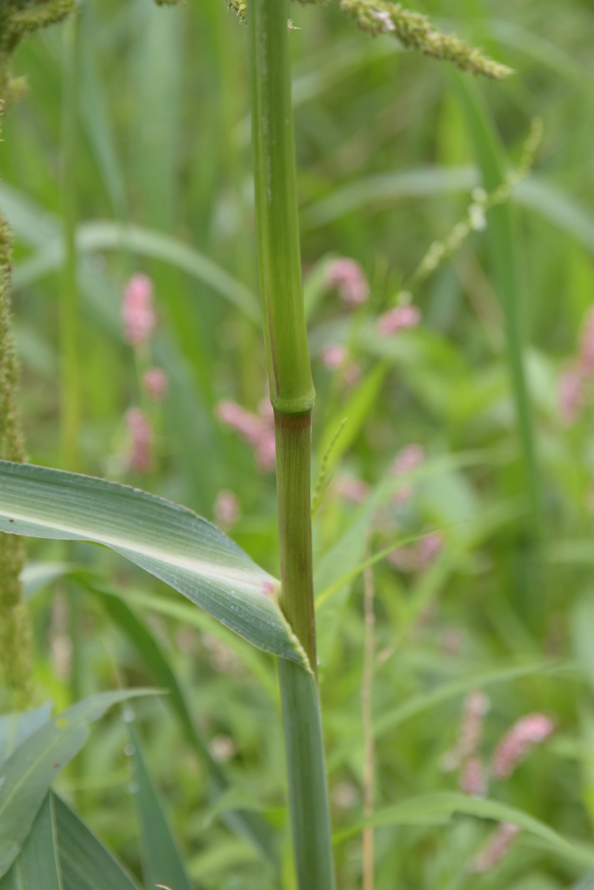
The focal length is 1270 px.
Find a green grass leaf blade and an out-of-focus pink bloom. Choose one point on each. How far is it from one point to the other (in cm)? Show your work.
Green grass leaf blade: at (503, 278), depth ≈ 52.7 cm
Out-of-focus pink bloom: at (469, 730), depth ≈ 49.9 cm
Difference in the image plane ≈ 18.2 cm
Depth difference = 52.7 - 49.9 = 2.8 cm
Distance = sqrt(difference in the image plane^2 + depth difference^2) = sqrt(18.2^2 + 2.8^2) = 18.4 cm
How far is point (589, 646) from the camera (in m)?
0.58
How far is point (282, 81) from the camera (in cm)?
29.7
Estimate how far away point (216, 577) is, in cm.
33.1
